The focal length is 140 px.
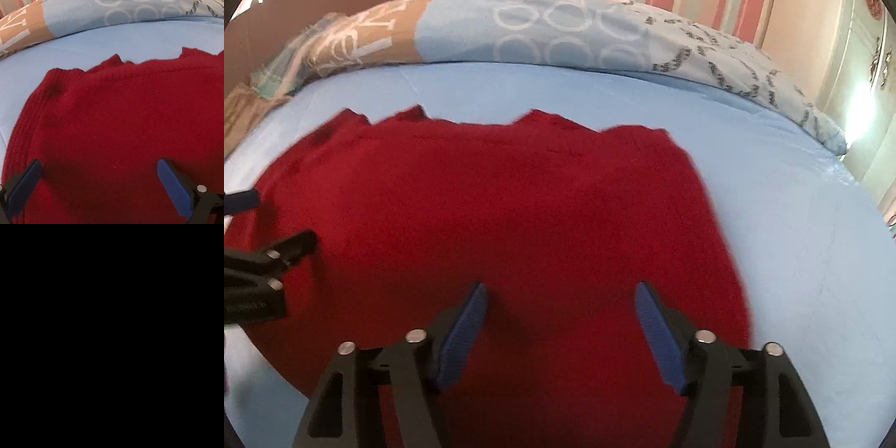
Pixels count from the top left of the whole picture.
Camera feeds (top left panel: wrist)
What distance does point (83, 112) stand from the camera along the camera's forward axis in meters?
0.155

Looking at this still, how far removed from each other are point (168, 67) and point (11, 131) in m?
0.268

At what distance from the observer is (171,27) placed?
35.8 centimetres

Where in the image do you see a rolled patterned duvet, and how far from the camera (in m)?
(121, 10), 0.380 m

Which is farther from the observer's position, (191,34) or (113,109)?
(191,34)

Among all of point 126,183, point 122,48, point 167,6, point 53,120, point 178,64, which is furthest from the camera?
point 167,6

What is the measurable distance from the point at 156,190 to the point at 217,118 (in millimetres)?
106

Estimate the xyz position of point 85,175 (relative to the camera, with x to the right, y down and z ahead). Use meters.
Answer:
(-0.021, 0.054, 0.109)

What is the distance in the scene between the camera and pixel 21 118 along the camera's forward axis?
0.147 m

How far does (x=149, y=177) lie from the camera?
0.106 meters

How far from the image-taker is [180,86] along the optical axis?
0.158 metres

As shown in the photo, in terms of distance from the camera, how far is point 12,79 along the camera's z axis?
0.316 m

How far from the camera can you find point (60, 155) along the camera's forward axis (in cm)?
12.0

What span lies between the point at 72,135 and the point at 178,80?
0.467ft

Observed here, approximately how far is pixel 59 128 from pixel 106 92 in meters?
0.069

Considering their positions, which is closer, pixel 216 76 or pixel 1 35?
pixel 216 76

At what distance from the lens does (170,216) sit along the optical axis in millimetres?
83

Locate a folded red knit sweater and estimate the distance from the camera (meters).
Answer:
(132,123), 0.138 meters

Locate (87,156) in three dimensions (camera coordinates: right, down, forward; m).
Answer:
(-0.021, 0.040, 0.120)
